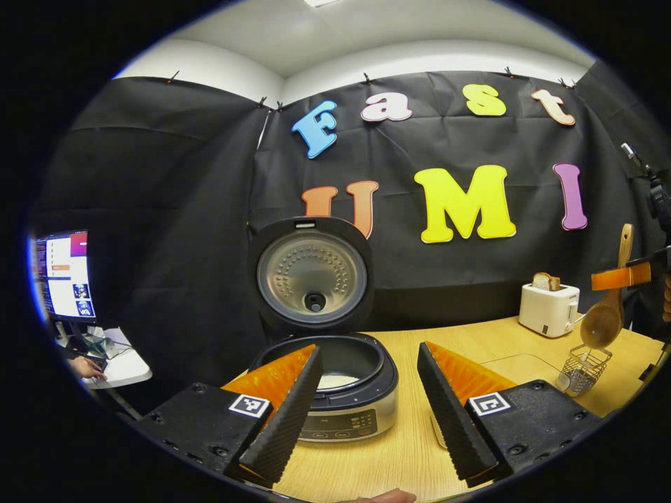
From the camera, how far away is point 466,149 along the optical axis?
0.611 metres

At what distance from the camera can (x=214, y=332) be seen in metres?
0.755

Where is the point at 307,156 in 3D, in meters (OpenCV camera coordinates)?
(-0.133, -0.458, 0.873)

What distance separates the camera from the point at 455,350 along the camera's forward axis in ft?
1.564

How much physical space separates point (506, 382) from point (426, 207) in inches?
27.49

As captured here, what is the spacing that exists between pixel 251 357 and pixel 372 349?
76.2 centimetres

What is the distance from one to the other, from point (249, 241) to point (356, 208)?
1.581 feet

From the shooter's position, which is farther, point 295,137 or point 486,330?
point 295,137

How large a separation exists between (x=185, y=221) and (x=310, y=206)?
20.45 inches

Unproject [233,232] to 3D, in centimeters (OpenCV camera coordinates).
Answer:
(-43.2, -8.7, 86.4)

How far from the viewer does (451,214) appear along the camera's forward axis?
0.642 metres

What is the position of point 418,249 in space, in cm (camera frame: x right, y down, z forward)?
(27.1, -0.9, 69.2)

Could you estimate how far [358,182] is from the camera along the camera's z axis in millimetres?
794

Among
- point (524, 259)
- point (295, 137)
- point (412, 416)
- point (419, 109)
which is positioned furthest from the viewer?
point (295, 137)

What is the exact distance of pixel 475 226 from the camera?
60.7 centimetres

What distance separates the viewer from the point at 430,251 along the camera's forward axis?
67.6 centimetres

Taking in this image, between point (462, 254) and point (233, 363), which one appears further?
point (233, 363)

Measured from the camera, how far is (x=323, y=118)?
85.1 centimetres

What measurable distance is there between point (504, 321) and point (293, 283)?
2.336 feet

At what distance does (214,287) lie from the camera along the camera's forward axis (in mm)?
789

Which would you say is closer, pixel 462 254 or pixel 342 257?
pixel 342 257

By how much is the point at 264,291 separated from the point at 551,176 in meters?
0.972

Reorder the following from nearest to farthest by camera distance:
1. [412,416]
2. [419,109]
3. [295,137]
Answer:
[412,416]
[419,109]
[295,137]
